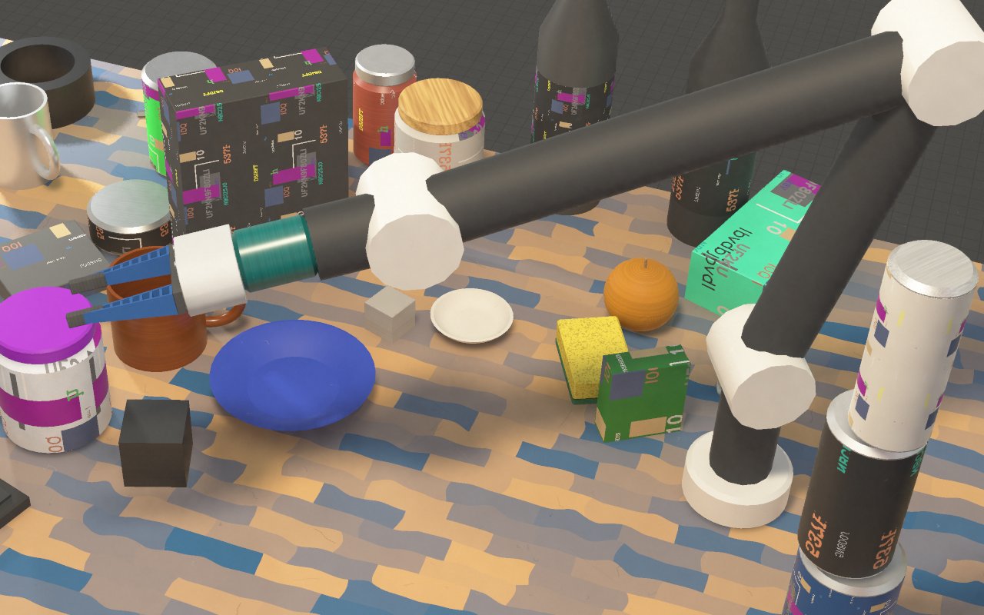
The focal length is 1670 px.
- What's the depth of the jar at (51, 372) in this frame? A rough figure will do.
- The depth is 4ft.
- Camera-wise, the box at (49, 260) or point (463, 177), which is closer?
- Should be point (463, 177).
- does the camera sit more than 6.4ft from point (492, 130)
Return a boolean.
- true
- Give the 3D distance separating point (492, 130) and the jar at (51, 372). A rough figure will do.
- Best guess: 7ft.
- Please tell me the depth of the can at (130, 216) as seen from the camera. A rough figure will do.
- 5ft.
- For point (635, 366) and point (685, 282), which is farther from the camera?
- Point (685, 282), I'd say.
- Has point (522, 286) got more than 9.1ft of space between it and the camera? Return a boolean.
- false
